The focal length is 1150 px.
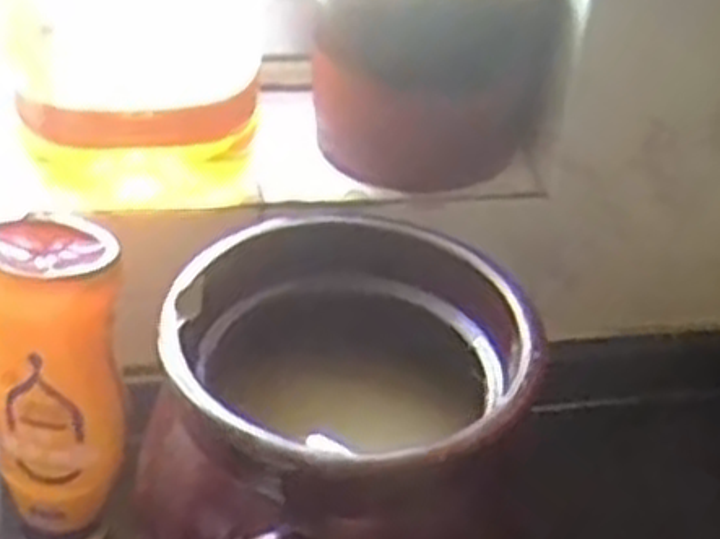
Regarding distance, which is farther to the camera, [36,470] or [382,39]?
[382,39]

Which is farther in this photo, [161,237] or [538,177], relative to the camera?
[538,177]

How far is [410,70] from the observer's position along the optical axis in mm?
765

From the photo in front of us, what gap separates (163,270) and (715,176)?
41.4 centimetres

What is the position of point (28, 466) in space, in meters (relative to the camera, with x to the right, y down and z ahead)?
(-0.193, 0.115, 0.682)

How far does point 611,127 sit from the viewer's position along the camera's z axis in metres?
0.774

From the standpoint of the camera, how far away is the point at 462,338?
2.134 feet

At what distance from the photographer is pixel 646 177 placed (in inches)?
32.42

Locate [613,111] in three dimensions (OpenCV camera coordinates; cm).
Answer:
(17.1, -10.7, 76.7)

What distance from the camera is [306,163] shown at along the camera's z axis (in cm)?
80.2

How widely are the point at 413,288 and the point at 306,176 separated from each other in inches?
6.82

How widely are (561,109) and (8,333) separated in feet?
1.229

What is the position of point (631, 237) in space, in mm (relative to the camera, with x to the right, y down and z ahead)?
(203, -24, 854)

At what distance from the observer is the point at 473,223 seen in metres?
0.803

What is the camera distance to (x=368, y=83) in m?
0.791

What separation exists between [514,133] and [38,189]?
314mm

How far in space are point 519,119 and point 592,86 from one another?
5.3 centimetres

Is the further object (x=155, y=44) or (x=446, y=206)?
(x=155, y=44)

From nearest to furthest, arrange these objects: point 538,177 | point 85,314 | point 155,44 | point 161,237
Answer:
1. point 85,314
2. point 161,237
3. point 538,177
4. point 155,44

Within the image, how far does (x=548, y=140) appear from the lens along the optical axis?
2.549 ft

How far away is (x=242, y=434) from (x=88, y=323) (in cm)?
15.2

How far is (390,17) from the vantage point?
28.68 inches

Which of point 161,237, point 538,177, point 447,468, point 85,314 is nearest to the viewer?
point 447,468
